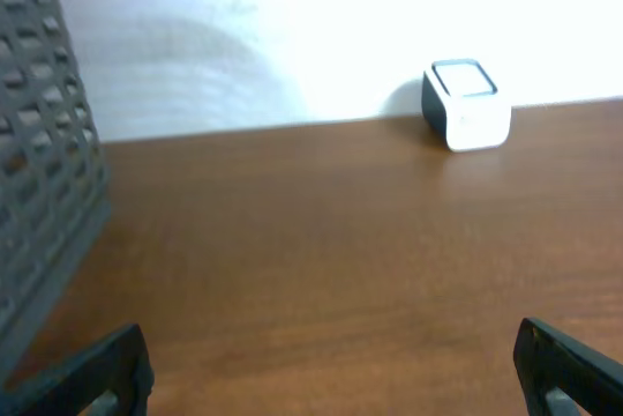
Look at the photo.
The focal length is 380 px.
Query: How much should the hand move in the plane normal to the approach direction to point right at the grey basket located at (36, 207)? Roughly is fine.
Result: 22 centimetres to the left, 5 centimetres down
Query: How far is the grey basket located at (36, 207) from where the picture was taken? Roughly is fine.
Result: Approx. 27 centimetres
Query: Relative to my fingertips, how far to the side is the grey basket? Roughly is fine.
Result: 22 centimetres to the left
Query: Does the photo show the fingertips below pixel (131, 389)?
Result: No
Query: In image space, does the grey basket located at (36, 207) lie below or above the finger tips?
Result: Above
